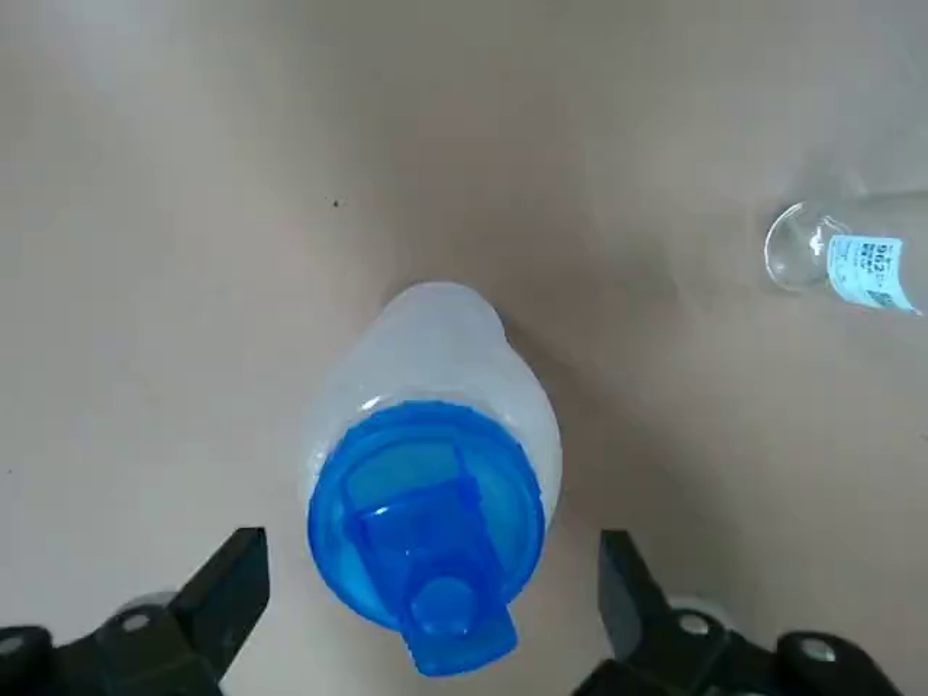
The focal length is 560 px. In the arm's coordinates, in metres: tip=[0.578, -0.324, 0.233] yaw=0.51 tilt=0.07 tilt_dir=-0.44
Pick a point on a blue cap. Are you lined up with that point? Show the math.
Blue cap: at (424, 527)
Going straight down, the gripper lands at: (436, 538)
Offset right in the image: about -0.002 m
Offset up in the image: about 0.014 m
Image right, in the arm's axes = (cos(yaw), sin(yaw)) = (cos(0.51), sin(0.51)) = (0.873, 0.488)
Image up, in the arm's axes = (-sin(yaw), cos(yaw)) = (-0.488, 0.873)
Move = offset right * image right + offset up * image up = -0.002 * (0.873, 0.488) + 0.014 * (-0.488, 0.873) = (-0.009, 0.011) m
Target = tip + move = (0.578, -0.324) + (-0.009, 0.011) = (0.569, -0.313) m
Distance to move = sqrt((-0.009)^2 + 0.011^2) = 0.014 m
Lined up (within 0.02 m)? 0.014 < 0.02, so yes
